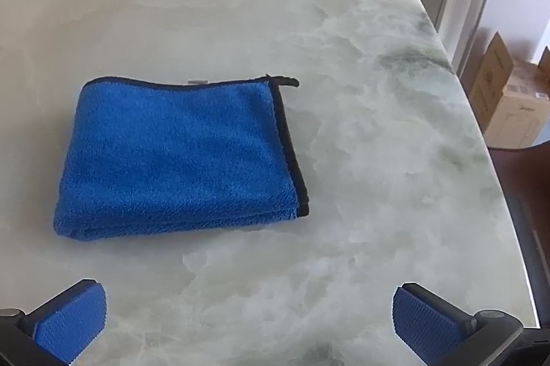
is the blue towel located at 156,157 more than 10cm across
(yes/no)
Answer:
yes
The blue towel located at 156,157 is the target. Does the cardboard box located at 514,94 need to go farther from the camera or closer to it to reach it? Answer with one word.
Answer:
closer
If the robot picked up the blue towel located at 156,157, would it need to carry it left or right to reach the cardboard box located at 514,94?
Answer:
right
